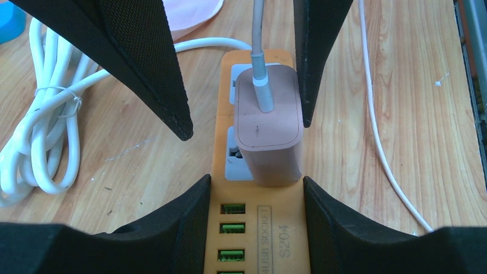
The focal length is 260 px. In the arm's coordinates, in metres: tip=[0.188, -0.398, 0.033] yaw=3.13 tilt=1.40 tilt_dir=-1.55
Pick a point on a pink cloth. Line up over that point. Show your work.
Pink cloth: at (188, 11)
Going straight down, the gripper lands at: (260, 179)
Offset right in the picture ≈ -0.081 m
Offset up in the picture ≈ 0.191 m
Picture right, in the arm's axes = (cos(yaw), sin(yaw)) = (cos(3.13), sin(3.13)) = (-1.000, 0.012)
Picture up, in the arm's axes = (-sin(yaw), cos(yaw)) = (-0.012, -1.000)
Move = offset right × picture right + offset up × picture up = -0.081 × (-1.000, 0.012) + 0.191 × (-0.012, -1.000) = (0.079, -0.192) m
Target = tip + move = (0.188, -0.398) + (0.079, -0.192) = (0.267, -0.590) m
Length of the move = √(0.079² + (-0.192)²) = 0.208 m
Already lined up (within 0.02 m)? 0.208 ≥ 0.02, so no
